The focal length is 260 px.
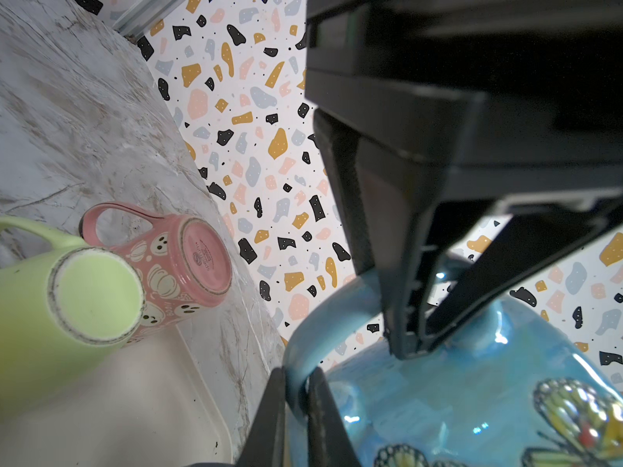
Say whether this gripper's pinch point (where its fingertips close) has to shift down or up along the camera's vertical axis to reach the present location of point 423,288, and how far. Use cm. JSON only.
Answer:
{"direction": "up", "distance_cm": 3.7}

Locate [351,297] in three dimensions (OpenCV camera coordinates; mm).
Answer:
(13, 19, 85)

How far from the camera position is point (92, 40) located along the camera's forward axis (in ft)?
1.370

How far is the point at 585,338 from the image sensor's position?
0.585 metres

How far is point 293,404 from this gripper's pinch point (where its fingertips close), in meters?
0.010

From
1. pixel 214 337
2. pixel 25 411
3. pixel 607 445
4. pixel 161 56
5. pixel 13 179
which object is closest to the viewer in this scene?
pixel 607 445

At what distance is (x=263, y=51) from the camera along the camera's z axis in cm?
56.1

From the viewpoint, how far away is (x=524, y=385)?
9.2 centimetres

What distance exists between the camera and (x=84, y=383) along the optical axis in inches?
8.20

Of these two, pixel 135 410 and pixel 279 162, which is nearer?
pixel 135 410

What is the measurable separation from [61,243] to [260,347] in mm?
407

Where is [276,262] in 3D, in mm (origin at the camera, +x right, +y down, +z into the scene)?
(-85, 66, 624)

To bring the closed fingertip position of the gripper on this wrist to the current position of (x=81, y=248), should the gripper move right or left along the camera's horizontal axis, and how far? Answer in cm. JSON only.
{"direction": "left", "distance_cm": 12.9}

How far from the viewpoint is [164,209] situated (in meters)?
0.405

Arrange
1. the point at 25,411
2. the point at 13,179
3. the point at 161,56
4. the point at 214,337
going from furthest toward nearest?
the point at 161,56
the point at 214,337
the point at 13,179
the point at 25,411

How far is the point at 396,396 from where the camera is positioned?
0.321 ft

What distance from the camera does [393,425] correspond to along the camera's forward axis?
0.094 meters

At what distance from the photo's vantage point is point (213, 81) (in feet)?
1.899

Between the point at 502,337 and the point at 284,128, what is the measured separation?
0.561 m

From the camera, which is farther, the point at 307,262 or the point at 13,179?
the point at 307,262

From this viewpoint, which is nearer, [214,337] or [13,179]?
[13,179]

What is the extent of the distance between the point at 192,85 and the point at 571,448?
0.721m

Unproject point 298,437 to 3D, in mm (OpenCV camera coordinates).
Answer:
(-4, 60, 83)

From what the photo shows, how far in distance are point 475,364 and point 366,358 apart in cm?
3.8

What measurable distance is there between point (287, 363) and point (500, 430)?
0.236 ft

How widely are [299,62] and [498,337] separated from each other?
603 mm

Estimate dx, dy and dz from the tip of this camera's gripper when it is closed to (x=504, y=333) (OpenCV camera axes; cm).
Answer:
(7.5, -1.6, 0.3)
